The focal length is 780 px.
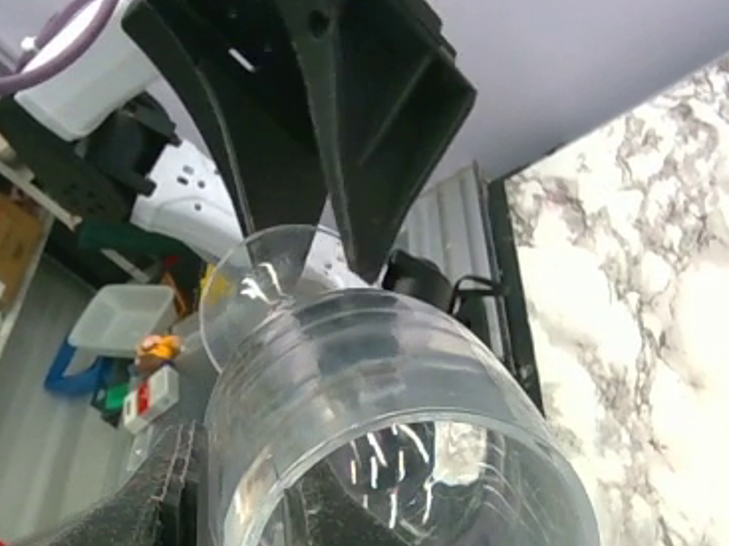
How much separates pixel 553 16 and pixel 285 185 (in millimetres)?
578

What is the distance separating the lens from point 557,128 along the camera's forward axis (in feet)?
2.864

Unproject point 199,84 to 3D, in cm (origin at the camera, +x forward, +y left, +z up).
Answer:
(28.0, 5.9, 6.7)

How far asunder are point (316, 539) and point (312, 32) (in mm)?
187

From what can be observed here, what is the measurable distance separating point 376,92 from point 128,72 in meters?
0.269

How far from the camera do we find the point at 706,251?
643 millimetres

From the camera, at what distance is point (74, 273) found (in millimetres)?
3124

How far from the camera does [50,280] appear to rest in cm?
301.7

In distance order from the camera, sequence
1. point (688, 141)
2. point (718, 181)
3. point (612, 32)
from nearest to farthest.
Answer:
point (718, 181) → point (688, 141) → point (612, 32)

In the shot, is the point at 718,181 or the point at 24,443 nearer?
the point at 718,181

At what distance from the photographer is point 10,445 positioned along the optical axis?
8.244ft

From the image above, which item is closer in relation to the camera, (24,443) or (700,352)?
(700,352)

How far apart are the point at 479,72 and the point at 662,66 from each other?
17.8 centimetres

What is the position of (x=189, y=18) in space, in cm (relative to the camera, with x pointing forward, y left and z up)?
(27.9, 6.2, 9.0)

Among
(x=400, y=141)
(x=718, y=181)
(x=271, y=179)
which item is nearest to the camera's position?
(x=400, y=141)

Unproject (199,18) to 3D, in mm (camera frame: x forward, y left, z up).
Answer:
(282, 59, 91)

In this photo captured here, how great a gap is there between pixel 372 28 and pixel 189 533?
0.201m

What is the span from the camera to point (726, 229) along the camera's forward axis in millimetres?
644

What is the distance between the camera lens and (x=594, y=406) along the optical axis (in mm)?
615

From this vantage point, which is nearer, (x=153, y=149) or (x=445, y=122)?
(x=445, y=122)

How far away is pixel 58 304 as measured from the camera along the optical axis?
3012 mm

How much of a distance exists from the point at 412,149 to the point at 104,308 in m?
2.596

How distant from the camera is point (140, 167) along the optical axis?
0.573 meters
